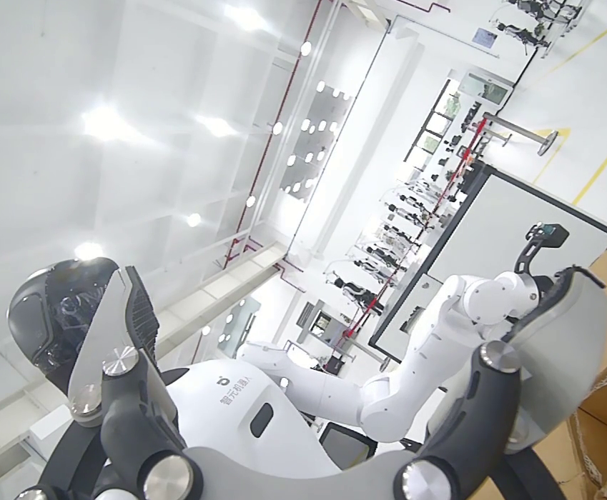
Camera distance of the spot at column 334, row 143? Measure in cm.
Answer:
575.8 cm
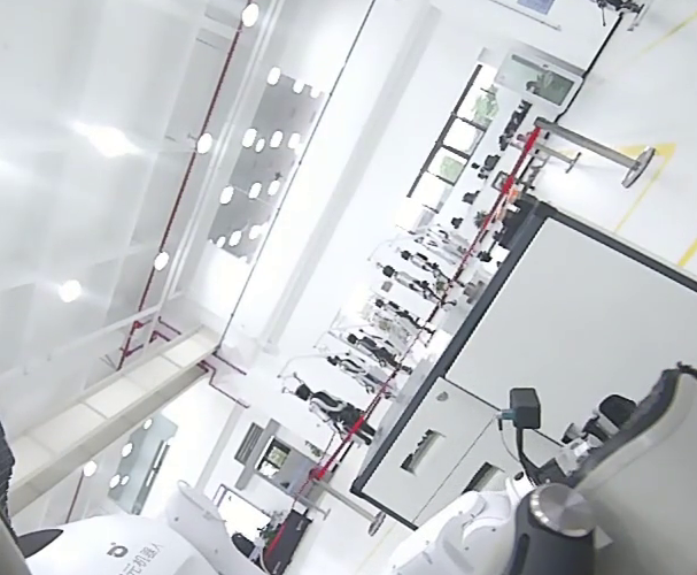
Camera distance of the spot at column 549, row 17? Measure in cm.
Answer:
497.4 cm
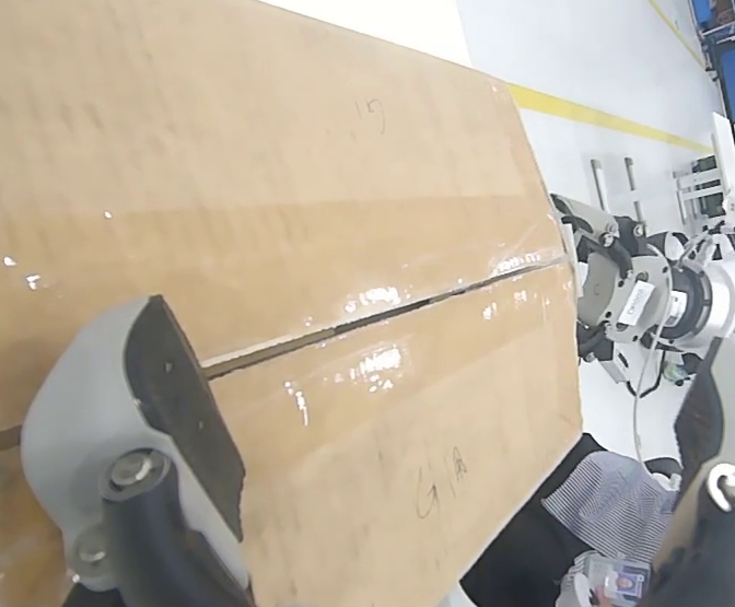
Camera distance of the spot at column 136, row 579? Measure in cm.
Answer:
7.4 cm
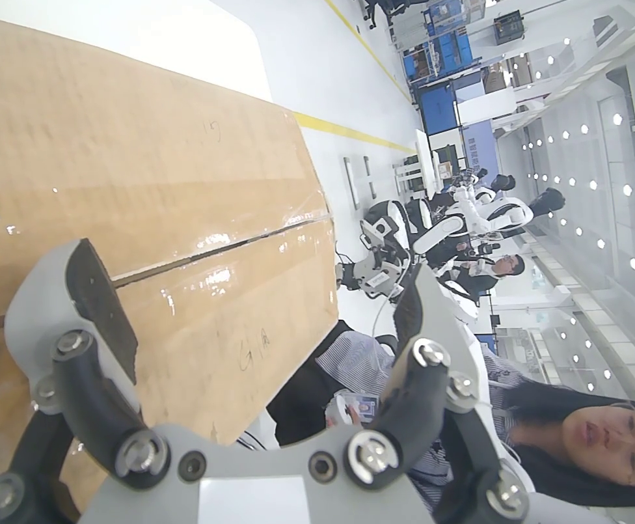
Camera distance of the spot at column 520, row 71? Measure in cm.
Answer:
675.1 cm
